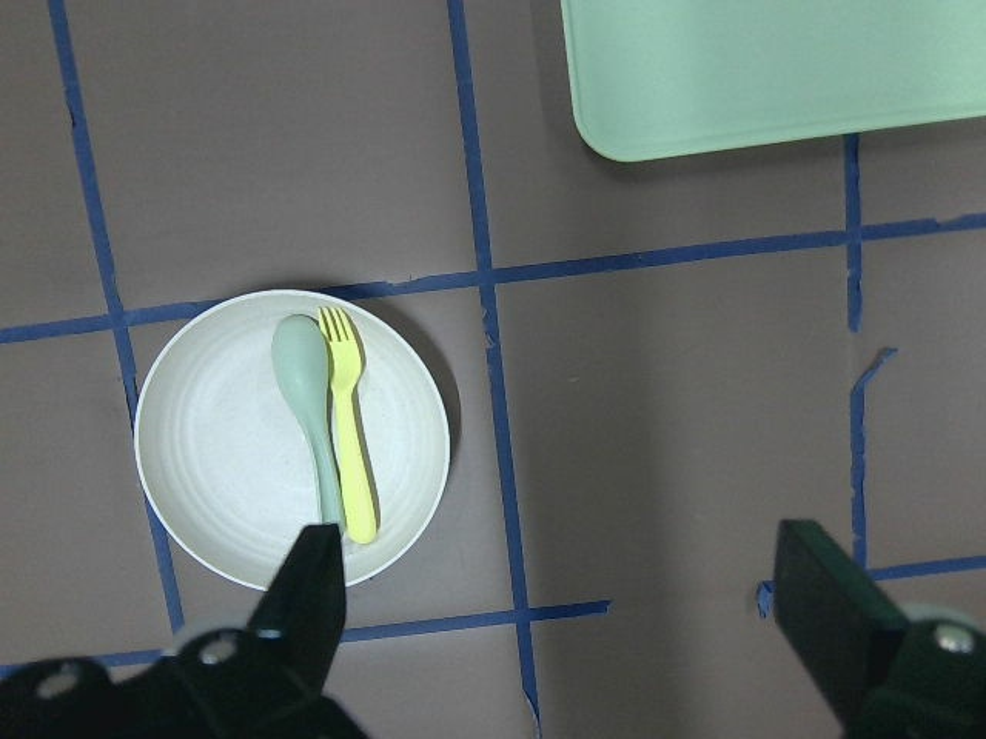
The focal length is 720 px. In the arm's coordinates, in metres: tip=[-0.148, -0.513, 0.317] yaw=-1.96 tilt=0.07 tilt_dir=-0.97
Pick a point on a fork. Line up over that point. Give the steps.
Fork: at (336, 327)
Where the gripper would land: (514, 356)
Offset right in the picture ≈ -0.111 m
Offset up in the picture ≈ 0.024 m
Picture right, in the arm's axes = (cos(yaw), sin(yaw)) = (cos(-1.96), sin(-1.96)) = (-0.379, -0.925)
Picture up, in the arm's axes = (-sin(yaw), cos(yaw)) = (0.925, -0.379)
Move = offset right × picture right + offset up × picture up = -0.111 × (-0.379, -0.925) + 0.024 × (0.925, -0.379) = (0.064, 0.094) m
New position = tip + move = (-0.148, -0.513) + (0.064, 0.094) = (-0.084, -0.419) m
Length of the move = √(0.064² + 0.094²) = 0.114 m
Lined up before the move (within 0.02 m)? 0.114 ≥ 0.02, so no
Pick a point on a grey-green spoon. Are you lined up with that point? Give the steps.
Grey-green spoon: at (299, 350)
Where the gripper would land: (514, 356)
Offset right in the picture ≈ -0.135 m
Offset up in the picture ≈ 0.010 m
Picture right, in the arm's axes = (cos(yaw), sin(yaw)) = (cos(-1.96), sin(-1.96)) = (-0.379, -0.925)
Picture up, in the arm's axes = (-sin(yaw), cos(yaw)) = (0.925, -0.379)
Move = offset right × picture right + offset up × picture up = -0.135 × (-0.379, -0.925) + 0.010 × (0.925, -0.379) = (0.060, 0.121) m
New position = tip + move = (-0.148, -0.513) + (0.060, 0.121) = (-0.088, -0.392) m
Length of the move = √(0.060² + 0.121²) = 0.135 m
Lined up (within 0.02 m)? 0.135 ≥ 0.02, so no
